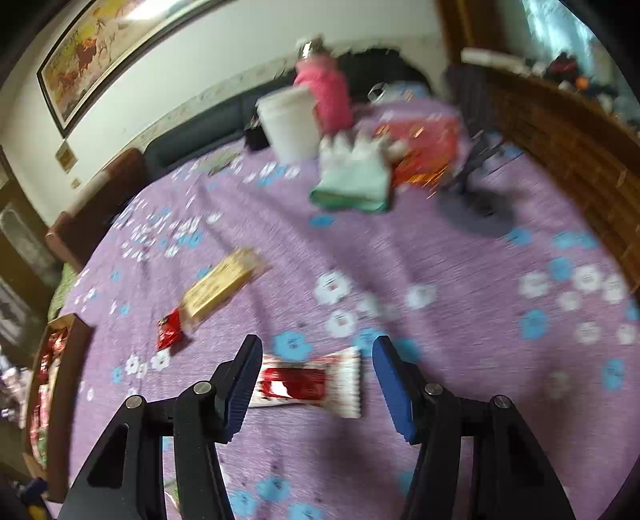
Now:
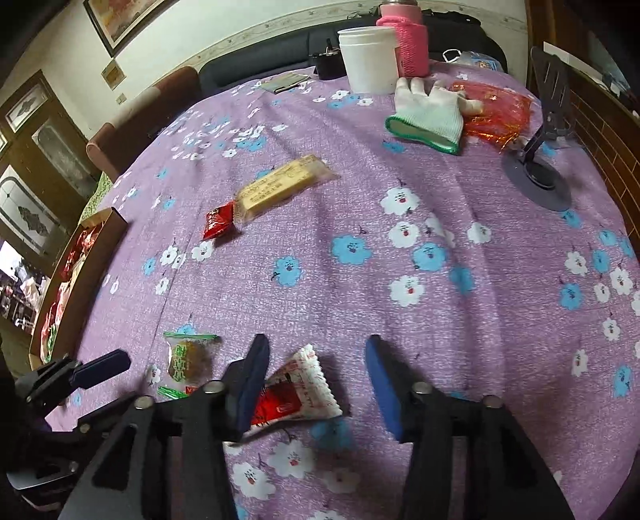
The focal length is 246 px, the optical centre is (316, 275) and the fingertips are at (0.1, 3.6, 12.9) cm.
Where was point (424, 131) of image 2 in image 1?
[348, 198]
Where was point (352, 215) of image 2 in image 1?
[288, 308]
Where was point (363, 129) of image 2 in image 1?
[290, 208]
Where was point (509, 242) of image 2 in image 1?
[453, 295]
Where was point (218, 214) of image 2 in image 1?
[167, 323]
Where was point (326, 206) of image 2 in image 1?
[263, 303]
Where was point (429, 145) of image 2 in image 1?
[356, 209]
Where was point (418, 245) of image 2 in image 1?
[355, 333]
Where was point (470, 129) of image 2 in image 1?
[398, 176]
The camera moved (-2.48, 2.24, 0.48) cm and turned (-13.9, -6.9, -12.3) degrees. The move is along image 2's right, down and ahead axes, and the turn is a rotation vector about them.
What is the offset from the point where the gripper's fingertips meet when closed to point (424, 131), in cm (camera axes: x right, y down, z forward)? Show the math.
In image 1: (348, 198)
Lens distortion: too large to triangulate
Depth ≈ 18.1 cm
Right of the camera ≈ 9.9 cm
Down from the camera ≈ -13.2 cm
From the fingertips = (right, down, depth) - fingertips = (9.9, -13.2, 18.1) - (0.1, 3.6, 12.9) = (9.8, -16.8, 5.2) cm
Between the fingers? no
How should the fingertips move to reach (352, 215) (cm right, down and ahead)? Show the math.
In image 1: (288, 308)
Lens distortion: small
Corrected for the turn = (288, 308) rotated by (13.9, 6.9, 12.3) degrees = (318, 245)
Parallax in x = 318 - 352 = -34 px
Pixels from centre = 318 - 316 = 2 px
Depth = (focal length × move right - pixels from centre × move ahead) / parallax = (246 × (-2.48) - 2 × 0.48) / (-34) = (-610.08 - 0.96) / (-34) = -611.04 / (-34) = 18.0 cm
Right of the camera ≈ 2.7 cm
Down from the camera ≈ -4.6 cm
From the fingertips = (right, down, depth) - fingertips = (2.7, -4.6, 18.0) - (0.1, 3.6, 12.9) = (2.6, -8.2, 5.1) cm
Between the fingers? no
